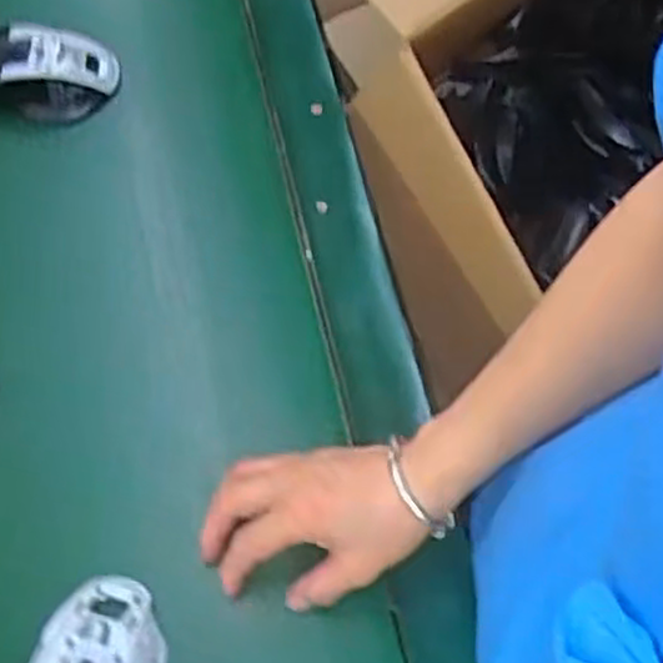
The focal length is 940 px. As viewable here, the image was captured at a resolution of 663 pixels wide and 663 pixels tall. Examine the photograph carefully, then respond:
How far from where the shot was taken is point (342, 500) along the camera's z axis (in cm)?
49.8

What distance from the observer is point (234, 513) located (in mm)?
531

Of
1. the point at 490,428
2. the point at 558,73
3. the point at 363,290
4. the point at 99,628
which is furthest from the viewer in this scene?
the point at 558,73

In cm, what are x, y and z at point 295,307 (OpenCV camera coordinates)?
(-2.8, -1.9, 74.0)

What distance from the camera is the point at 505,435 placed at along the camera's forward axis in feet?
1.532

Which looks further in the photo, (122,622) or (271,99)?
(271,99)

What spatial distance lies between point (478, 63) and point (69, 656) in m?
0.566

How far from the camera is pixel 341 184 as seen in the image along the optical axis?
2.190ft

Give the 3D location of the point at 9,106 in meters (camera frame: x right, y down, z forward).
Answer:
(-0.236, -0.165, 0.690)

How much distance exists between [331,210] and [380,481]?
228 millimetres

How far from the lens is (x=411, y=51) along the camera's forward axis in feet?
2.095

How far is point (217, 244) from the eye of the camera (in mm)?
741

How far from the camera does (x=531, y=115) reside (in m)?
0.796

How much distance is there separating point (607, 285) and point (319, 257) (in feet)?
0.848

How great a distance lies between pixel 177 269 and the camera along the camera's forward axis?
75.2 centimetres

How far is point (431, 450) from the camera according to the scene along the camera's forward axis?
1.621ft

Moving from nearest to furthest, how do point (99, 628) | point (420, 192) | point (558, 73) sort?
1. point (99, 628)
2. point (420, 192)
3. point (558, 73)

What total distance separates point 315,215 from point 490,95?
0.226m

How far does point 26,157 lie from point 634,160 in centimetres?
47.2

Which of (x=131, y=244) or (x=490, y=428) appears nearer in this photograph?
(x=490, y=428)

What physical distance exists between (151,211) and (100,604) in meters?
0.321

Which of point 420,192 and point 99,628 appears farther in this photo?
point 420,192

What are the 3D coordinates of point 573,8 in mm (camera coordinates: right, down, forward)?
(200, -267, 775)
